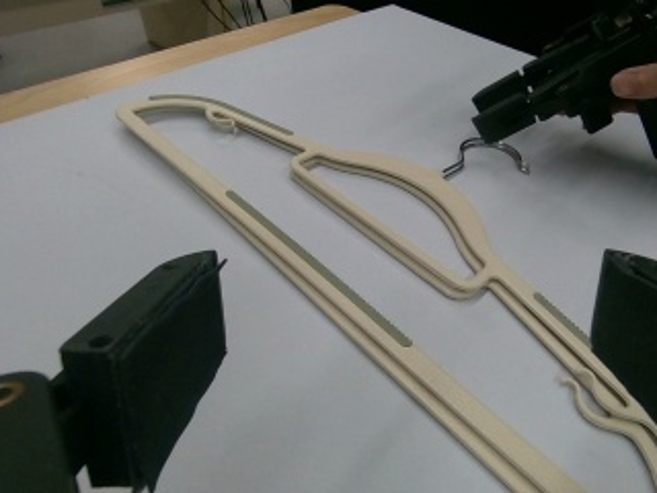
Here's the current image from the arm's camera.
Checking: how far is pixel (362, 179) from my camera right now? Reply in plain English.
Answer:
31.0 cm, roughly.
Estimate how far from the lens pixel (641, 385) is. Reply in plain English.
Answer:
Somewhere near 7.8 cm.
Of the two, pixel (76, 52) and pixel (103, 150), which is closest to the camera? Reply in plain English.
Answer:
Pretty sure it's pixel (103, 150).
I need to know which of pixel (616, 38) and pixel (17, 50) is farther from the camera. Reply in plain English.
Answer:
My answer is pixel (17, 50).
